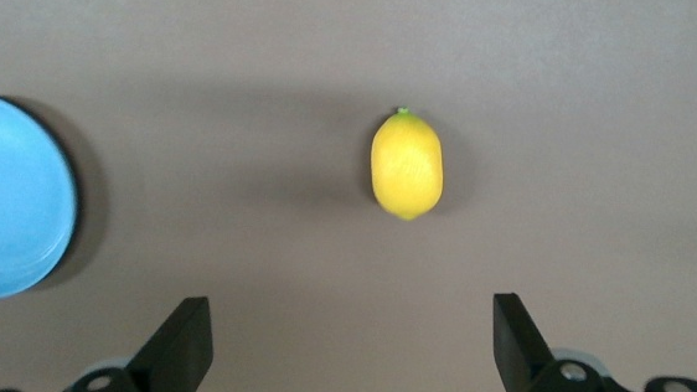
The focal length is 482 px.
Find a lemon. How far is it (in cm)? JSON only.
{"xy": [407, 165], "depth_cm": 37.2}
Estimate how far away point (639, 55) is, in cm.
40.7
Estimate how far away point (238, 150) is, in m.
0.45
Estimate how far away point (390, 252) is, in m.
0.45
